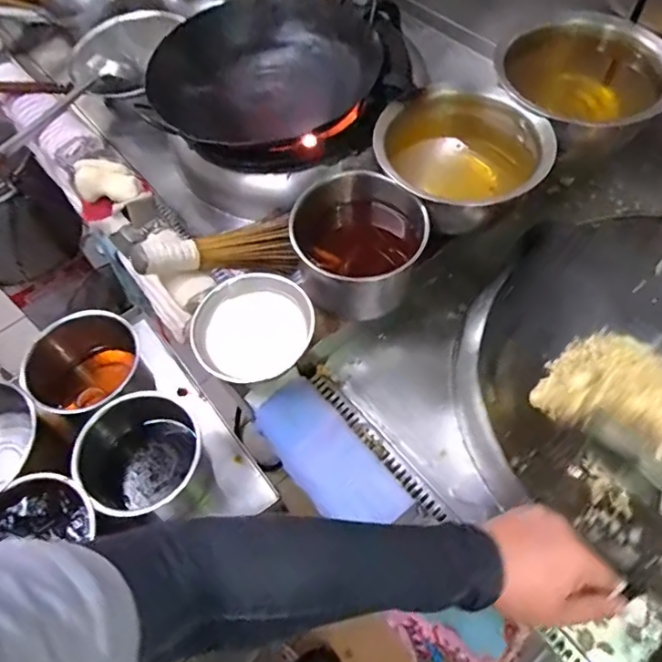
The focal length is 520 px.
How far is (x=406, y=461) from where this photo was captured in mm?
769

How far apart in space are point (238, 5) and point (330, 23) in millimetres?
197

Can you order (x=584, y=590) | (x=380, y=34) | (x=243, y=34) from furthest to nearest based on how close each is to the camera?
(x=243, y=34) → (x=380, y=34) → (x=584, y=590)

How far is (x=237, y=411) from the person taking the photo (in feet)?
5.231

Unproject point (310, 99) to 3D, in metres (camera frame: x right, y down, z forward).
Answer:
(-0.046, -0.521, 1.175)

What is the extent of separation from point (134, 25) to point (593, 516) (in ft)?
4.663

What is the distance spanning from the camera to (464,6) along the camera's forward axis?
3.765 feet

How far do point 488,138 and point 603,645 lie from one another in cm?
73.0

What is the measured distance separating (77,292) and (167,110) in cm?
78.7

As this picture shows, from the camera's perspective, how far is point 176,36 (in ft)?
3.302

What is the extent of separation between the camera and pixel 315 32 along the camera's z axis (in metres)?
1.115

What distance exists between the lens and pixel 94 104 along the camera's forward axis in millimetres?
1200

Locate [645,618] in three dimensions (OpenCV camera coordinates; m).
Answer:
(0.391, 0.358, 0.659)

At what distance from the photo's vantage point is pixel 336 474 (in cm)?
70.8

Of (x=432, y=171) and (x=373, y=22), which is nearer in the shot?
(x=432, y=171)

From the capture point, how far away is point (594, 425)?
18.87 inches

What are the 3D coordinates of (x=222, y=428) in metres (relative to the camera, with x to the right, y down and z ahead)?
(-0.172, 0.154, 0.836)

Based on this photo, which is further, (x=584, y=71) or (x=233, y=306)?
(x=584, y=71)

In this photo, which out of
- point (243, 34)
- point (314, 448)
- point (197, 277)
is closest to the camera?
point (314, 448)

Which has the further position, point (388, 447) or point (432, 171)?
point (432, 171)

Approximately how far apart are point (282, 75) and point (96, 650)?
109.3 cm

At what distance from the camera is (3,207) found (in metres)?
1.276

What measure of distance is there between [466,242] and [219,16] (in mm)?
713
